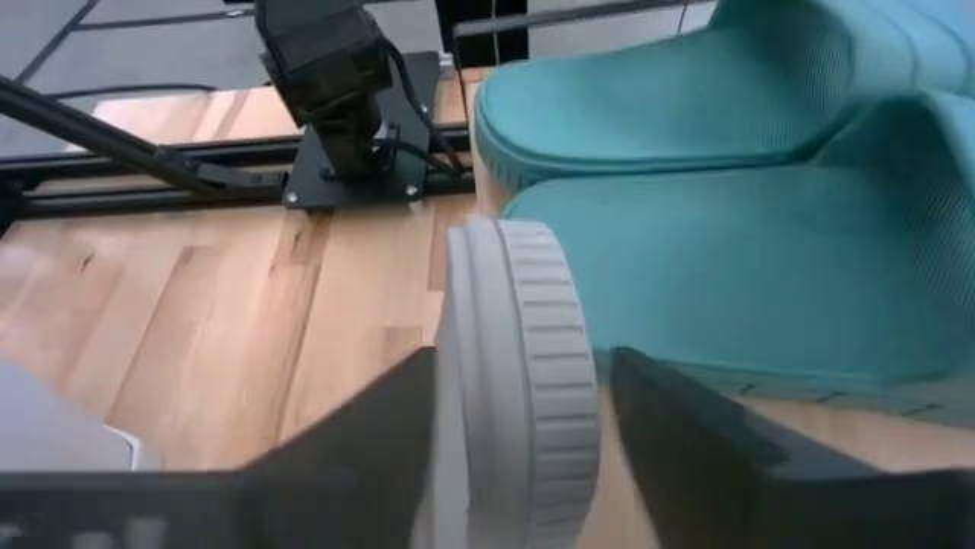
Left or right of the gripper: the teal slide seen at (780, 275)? Right.
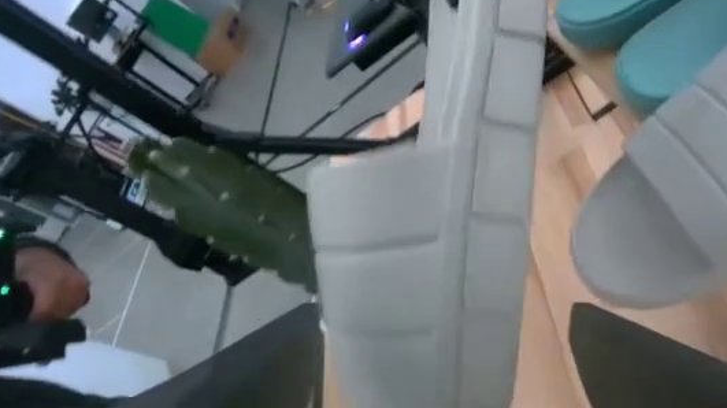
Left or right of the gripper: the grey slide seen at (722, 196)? Right.
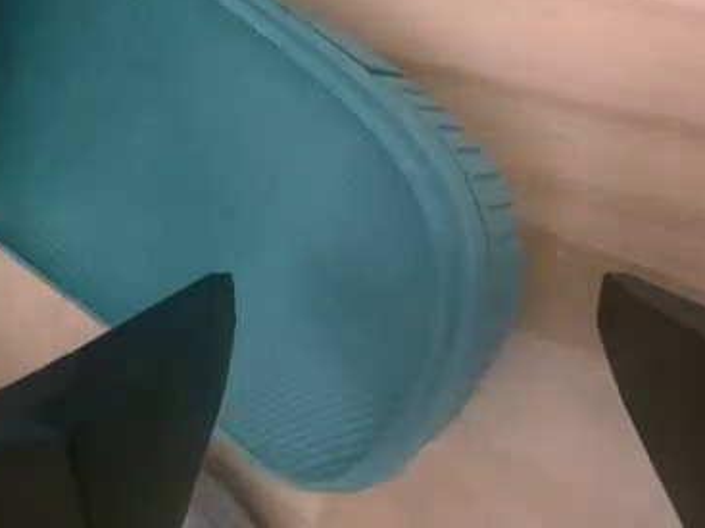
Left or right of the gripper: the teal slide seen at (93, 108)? Left.
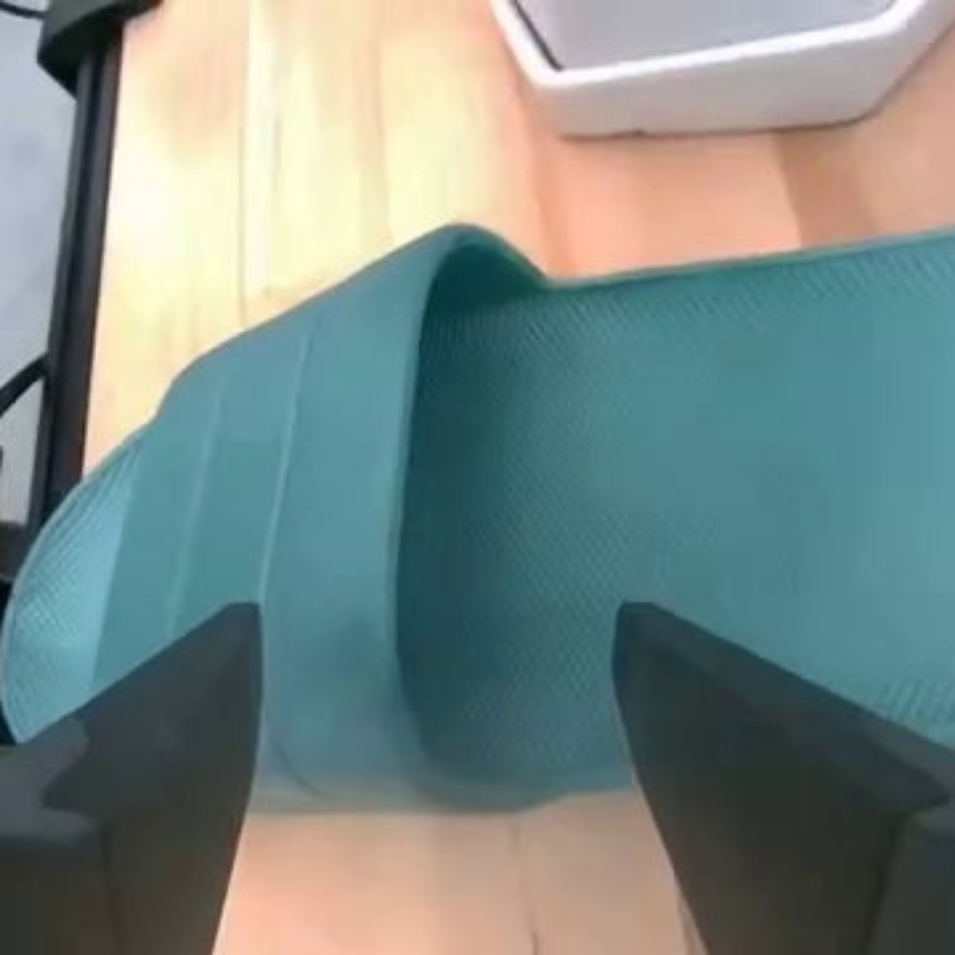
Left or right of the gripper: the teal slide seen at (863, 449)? Right.
